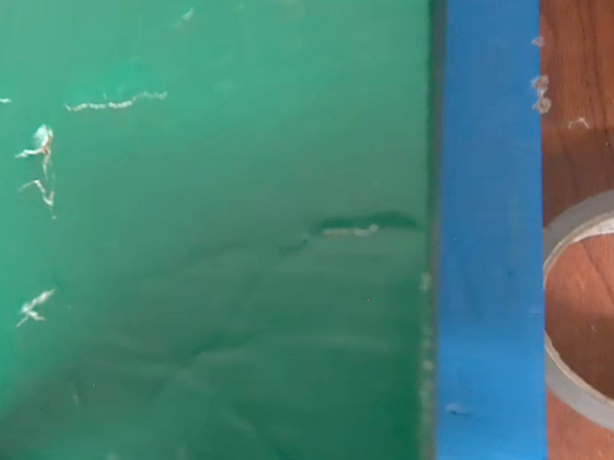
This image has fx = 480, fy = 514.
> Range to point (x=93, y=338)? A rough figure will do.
8 cm.
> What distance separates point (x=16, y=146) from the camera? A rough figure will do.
9 cm.
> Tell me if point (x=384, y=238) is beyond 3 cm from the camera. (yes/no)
Yes.
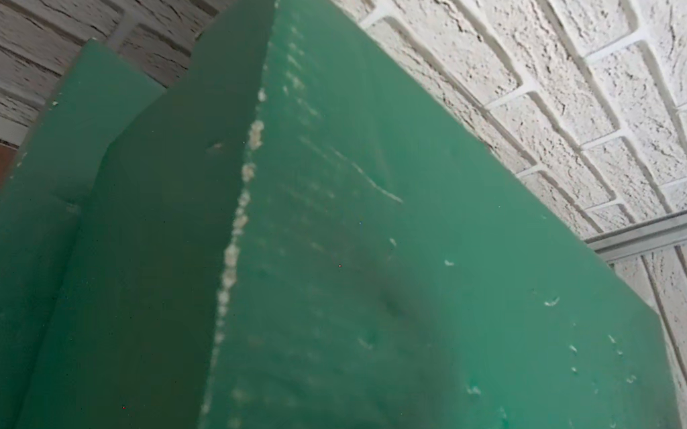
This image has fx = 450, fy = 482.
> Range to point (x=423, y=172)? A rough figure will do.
15 cm.
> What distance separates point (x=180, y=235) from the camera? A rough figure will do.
11 cm.
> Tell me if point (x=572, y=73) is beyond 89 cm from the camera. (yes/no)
No.
